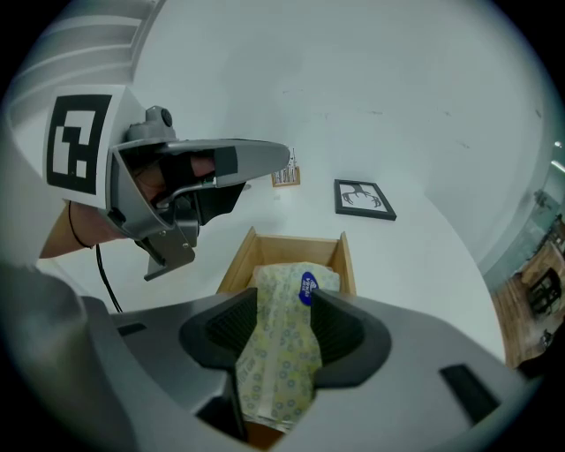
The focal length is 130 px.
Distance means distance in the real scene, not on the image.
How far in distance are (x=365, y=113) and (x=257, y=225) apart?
458 mm

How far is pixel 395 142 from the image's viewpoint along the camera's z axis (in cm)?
31.0

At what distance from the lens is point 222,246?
287 millimetres

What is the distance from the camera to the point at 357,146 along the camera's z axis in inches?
14.35

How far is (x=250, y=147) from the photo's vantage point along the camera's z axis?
9.5cm

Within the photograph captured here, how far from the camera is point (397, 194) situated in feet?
1.174

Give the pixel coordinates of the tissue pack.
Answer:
[281,349]

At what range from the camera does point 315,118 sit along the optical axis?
1.149 feet

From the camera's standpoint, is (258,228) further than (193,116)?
No

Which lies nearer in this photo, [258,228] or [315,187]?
[258,228]

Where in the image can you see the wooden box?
(293,239)

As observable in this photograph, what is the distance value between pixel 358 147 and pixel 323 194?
20.0cm

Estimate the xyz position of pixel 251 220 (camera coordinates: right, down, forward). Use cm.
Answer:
(-8.6, -0.9, 34.9)

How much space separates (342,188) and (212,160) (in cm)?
39.6

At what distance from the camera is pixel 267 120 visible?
1.281 ft

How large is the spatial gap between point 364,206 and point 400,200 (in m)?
0.155

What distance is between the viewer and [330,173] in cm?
44.8

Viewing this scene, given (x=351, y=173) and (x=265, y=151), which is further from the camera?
(x=351, y=173)

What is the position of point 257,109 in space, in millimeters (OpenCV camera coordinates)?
(-89, -393, 373)
